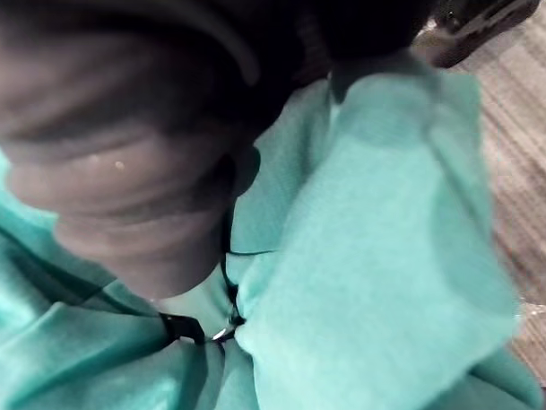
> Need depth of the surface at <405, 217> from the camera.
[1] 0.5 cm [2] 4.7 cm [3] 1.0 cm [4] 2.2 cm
2
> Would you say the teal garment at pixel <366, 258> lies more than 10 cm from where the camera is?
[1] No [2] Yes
1
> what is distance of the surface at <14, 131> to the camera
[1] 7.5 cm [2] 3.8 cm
2
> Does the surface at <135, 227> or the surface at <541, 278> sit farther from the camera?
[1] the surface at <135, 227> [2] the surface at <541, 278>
2
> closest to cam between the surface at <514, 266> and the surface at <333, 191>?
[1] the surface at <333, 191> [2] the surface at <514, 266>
1
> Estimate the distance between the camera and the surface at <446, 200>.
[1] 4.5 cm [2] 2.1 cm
1
